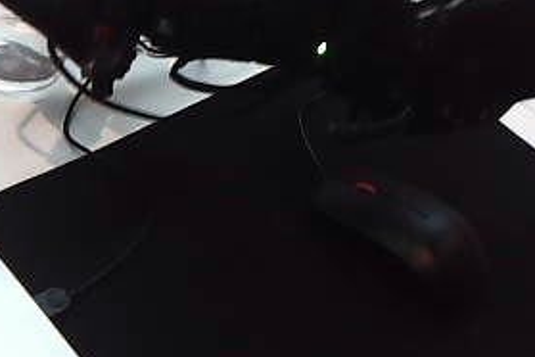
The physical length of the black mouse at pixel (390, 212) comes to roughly 10.5 centimetres.
